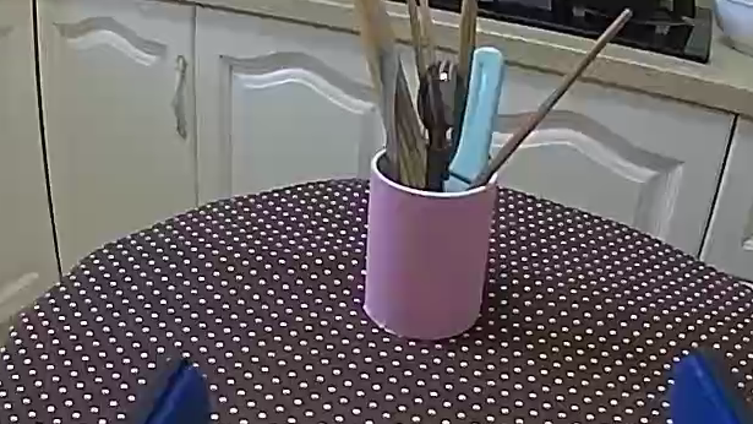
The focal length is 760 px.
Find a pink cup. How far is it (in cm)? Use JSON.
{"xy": [427, 249], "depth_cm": 47.1}
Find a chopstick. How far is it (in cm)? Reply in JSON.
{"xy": [481, 177], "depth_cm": 49.0}
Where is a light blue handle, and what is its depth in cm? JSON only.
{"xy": [489, 66], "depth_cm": 50.7}
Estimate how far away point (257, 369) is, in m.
0.450
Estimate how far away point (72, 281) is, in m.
0.503
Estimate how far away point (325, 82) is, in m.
1.100
